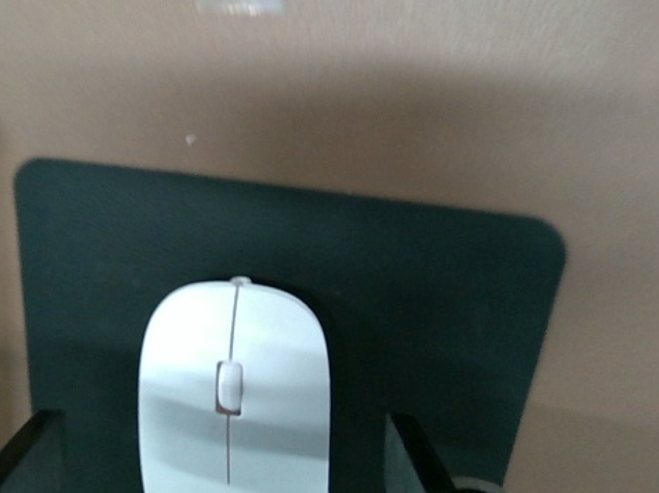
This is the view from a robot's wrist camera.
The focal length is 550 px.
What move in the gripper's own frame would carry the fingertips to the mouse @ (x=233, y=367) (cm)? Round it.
right by 0cm, then up by 2cm, then back by 0cm
